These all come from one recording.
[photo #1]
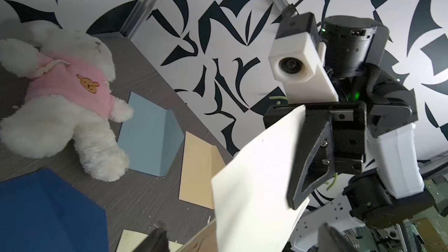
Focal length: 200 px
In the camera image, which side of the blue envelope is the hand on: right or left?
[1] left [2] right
[2] right
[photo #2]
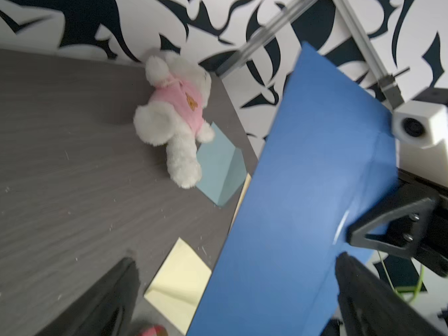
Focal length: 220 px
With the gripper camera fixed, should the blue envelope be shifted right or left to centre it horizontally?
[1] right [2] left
[2] left
